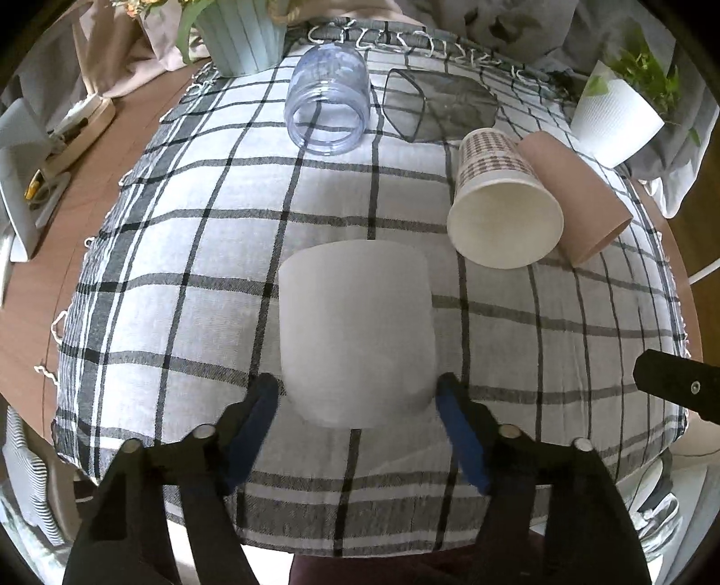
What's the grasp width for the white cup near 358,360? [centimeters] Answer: About 5.9 cm
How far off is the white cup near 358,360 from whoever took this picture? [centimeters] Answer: About 9.0 cm
